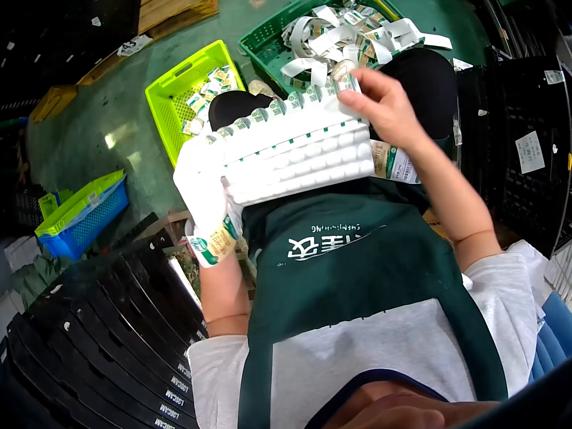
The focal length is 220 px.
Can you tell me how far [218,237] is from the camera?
27.6cm

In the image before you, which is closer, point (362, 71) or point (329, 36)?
point (362, 71)

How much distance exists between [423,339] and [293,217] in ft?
0.921

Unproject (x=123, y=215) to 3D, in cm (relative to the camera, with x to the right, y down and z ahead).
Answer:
(-105.9, 0.8, 115.8)

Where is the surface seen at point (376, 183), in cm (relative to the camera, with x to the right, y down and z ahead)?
(15.8, -5.4, 36.4)

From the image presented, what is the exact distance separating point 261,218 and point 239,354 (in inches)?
10.29

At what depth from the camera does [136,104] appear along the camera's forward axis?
87.0 cm

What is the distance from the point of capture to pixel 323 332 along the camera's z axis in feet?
0.661

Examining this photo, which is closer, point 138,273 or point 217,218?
point 217,218

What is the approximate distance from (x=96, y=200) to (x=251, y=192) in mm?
998

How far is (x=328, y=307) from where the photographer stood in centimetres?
20.2

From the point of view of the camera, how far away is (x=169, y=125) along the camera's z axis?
829mm

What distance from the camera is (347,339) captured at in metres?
0.185

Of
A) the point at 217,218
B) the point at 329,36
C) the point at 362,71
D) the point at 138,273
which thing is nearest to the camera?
the point at 362,71

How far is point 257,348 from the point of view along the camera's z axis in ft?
0.679

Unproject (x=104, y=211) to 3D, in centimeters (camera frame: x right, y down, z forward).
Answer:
(-94.0, -1.5, 85.8)

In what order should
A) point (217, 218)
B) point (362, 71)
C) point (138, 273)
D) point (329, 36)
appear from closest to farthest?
point (362, 71) < point (217, 218) < point (138, 273) < point (329, 36)

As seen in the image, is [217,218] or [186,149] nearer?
[186,149]

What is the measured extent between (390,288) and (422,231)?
0.095 metres

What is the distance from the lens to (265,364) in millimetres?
187

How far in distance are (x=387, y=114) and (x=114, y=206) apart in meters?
1.272

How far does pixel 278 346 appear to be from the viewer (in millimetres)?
200

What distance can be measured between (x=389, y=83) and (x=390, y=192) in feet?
0.702
